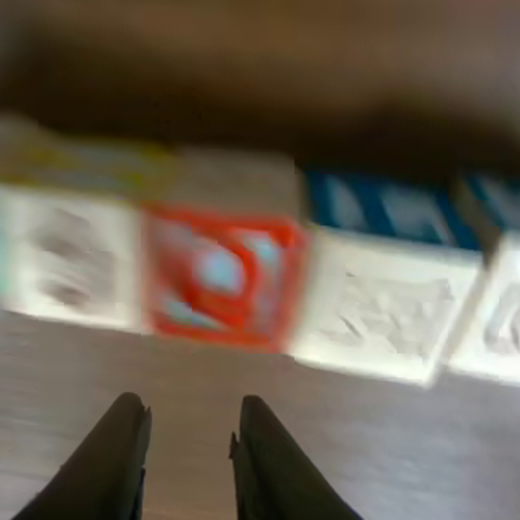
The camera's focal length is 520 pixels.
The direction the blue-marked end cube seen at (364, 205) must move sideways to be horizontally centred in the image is left.
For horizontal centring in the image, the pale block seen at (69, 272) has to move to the right.
